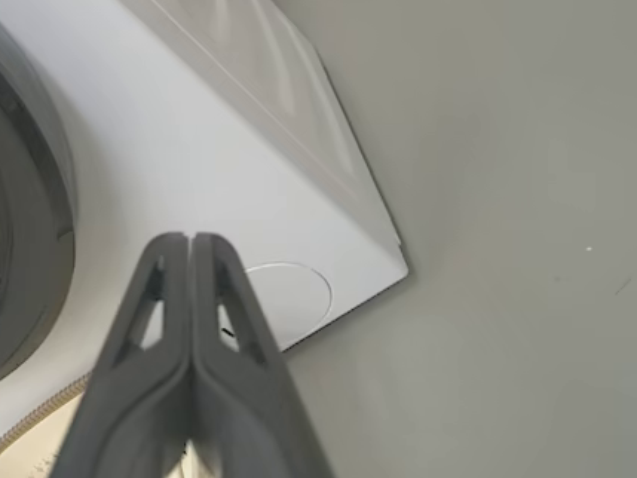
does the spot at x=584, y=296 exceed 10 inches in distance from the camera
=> yes
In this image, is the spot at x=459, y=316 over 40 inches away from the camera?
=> no
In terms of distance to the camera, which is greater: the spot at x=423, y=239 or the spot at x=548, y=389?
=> It would be the spot at x=423, y=239.
